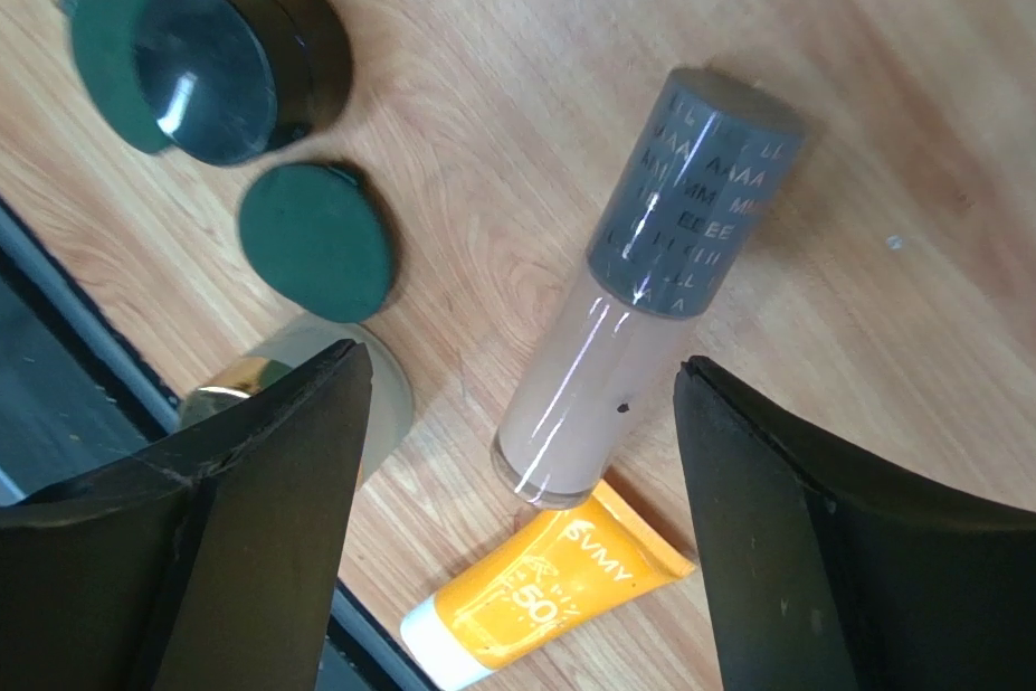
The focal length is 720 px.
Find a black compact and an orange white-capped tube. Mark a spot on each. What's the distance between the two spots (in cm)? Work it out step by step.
Black compact: at (228, 66), depth ≈ 16.9 cm
Orange white-capped tube: at (548, 598), depth ≈ 22.9 cm
Offset in the image plane ≈ 17.0 cm
Depth offset = 22.9 − 16.9 = 6.0 cm
Distance = √(offset in the image plane² + depth offset²) = √(17.0² + 6.0²) = 18.0 cm
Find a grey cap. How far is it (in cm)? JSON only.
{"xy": [650, 280], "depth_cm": 15.4}
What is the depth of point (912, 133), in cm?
14.8
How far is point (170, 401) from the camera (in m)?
0.304
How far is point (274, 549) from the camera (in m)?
0.095
